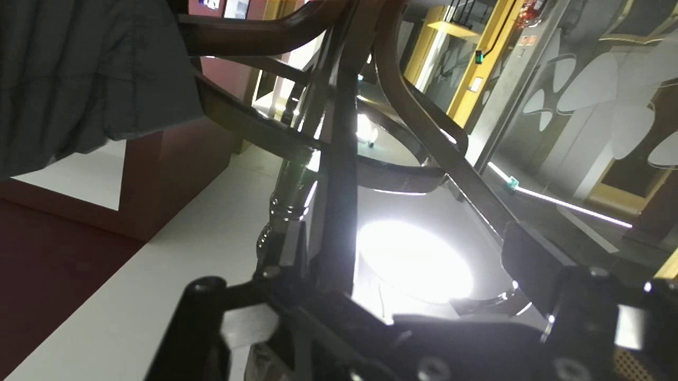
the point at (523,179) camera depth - 3.58 meters.
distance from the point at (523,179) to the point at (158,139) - 3.29 meters.
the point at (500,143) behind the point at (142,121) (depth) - 4.01 meters.
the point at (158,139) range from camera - 1.74 meters.
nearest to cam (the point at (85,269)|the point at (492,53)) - The point at (85,269).
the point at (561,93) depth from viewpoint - 3.38 meters.
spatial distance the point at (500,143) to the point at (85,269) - 4.11 meters.
